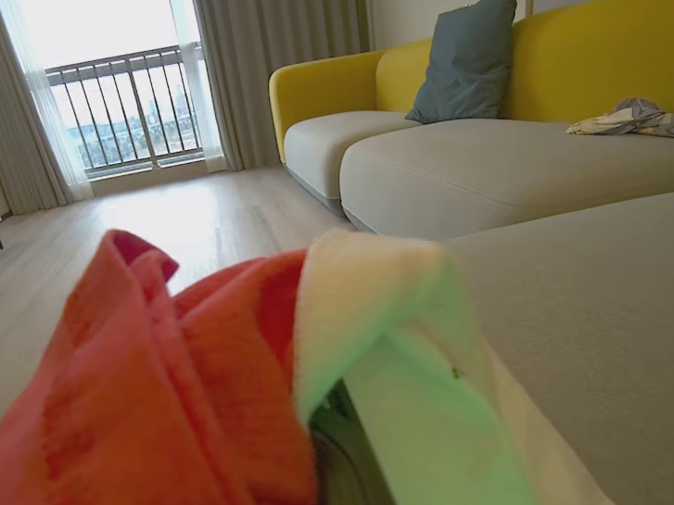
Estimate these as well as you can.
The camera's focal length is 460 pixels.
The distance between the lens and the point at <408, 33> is 287.7 cm.
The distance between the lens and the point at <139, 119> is 330.3 cm.
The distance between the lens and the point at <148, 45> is 316.9 cm.
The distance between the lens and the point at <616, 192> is 80.0 cm.
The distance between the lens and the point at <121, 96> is 321.3 cm.
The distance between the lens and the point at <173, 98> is 332.7 cm.
